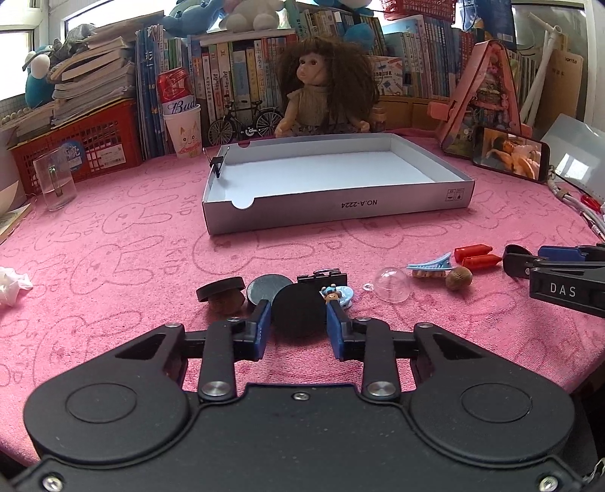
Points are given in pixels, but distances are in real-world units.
Measure how far the spot at pixel (290, 231) and the spot at pixel (385, 384) are from each other. No need to be exact. Estimated: 21 centimeters.
How far does the spot at pixel (418, 286) lie from the point of view of this shot? No need to be exact. Approximately 20 centimeters.
Measure the spot at pixel (418, 286) to the spot at pixel (166, 158), straight line. No need to be exact. Somewhere around 54 centimeters.
Depth estimate for the spot at pixel (290, 231), please. No need to be exact. Somewhere near 26 centimeters.
How far off is the spot at pixel (245, 94) from whoever took this picture? No need to be exact. Depth: 56 centimeters.
